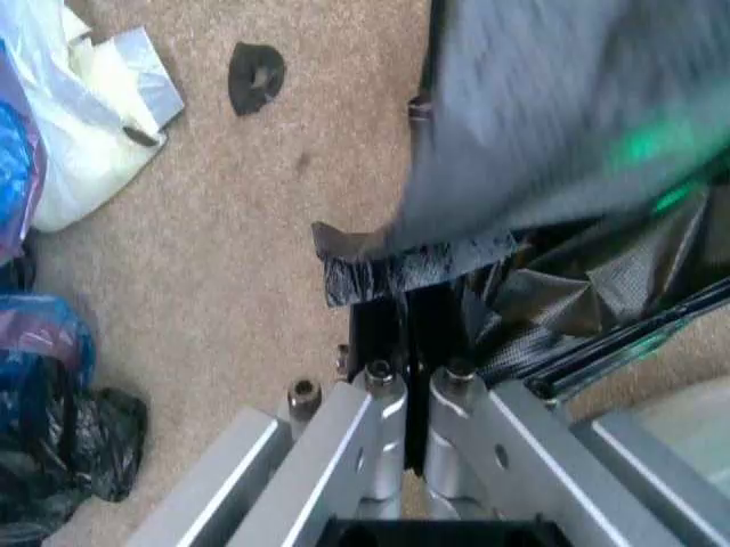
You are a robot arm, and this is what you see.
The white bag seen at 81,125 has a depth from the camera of 12.6 inches.
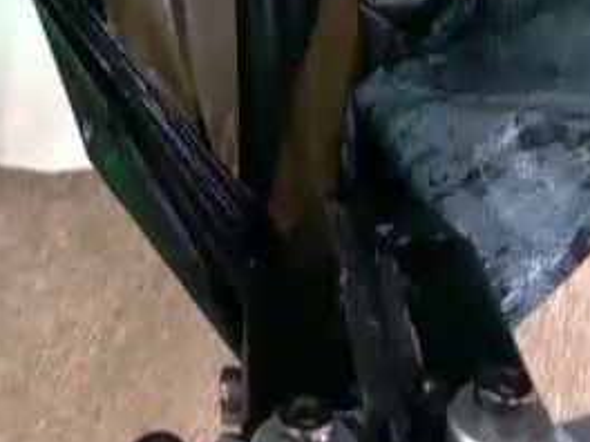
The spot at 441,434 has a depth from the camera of 3.7 inches.
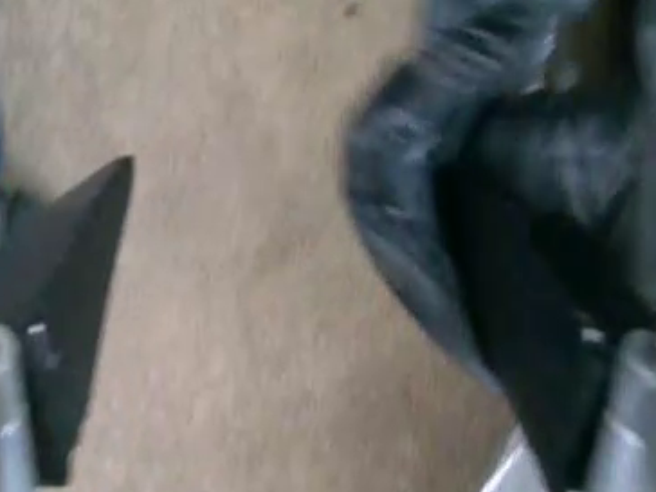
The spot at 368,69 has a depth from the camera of 15.4 inches.
